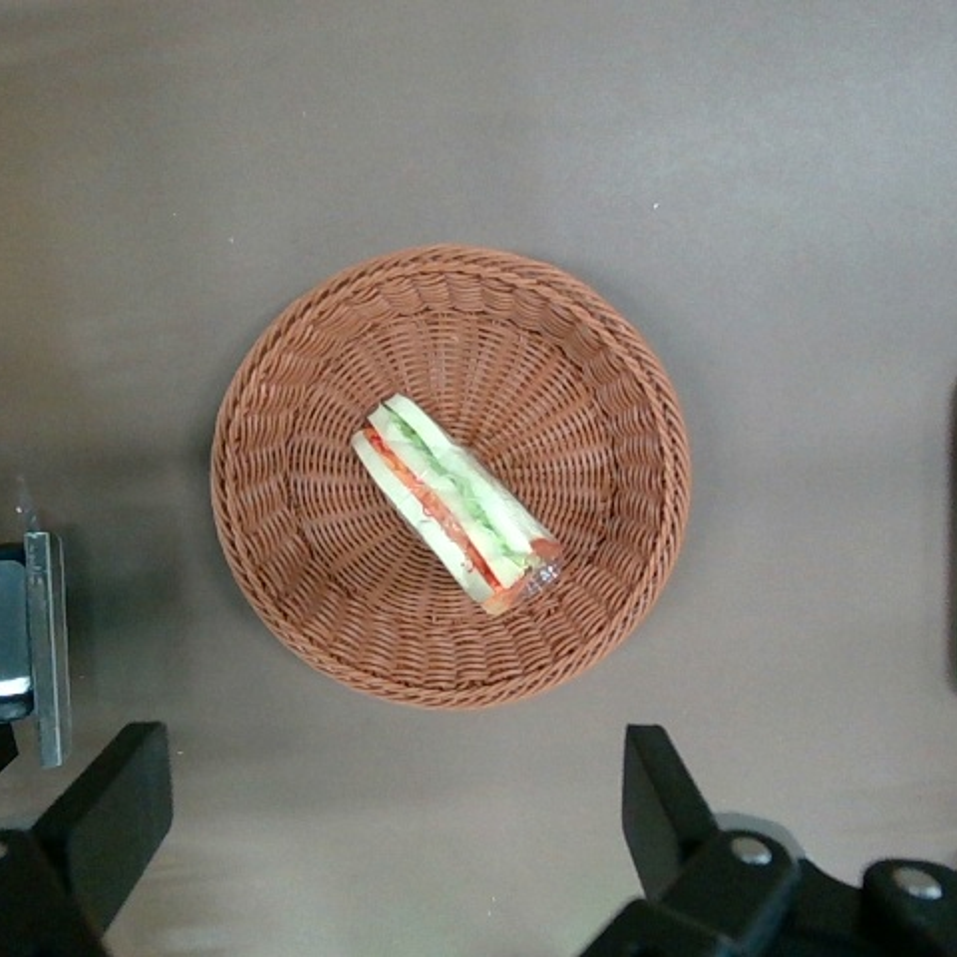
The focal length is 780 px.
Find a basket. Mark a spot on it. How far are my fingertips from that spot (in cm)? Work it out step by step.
Where the fingertips would meet: at (402, 736), depth ≈ 16.3 cm
Basket: at (615, 599), depth ≈ 50.1 cm
Forward = object depth - fingertip depth = 50.1 - 16.3 = 33.8 cm
Right of the fingertips ≈ 11.2 cm
Down from the fingertips ≈ 1.9 cm
Total distance = √(forward² + right² + down²) = √(33.8² + 11.2² + 1.9²) = 35.7 cm
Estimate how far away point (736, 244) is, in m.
0.487
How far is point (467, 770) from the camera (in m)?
0.589
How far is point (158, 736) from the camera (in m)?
0.145
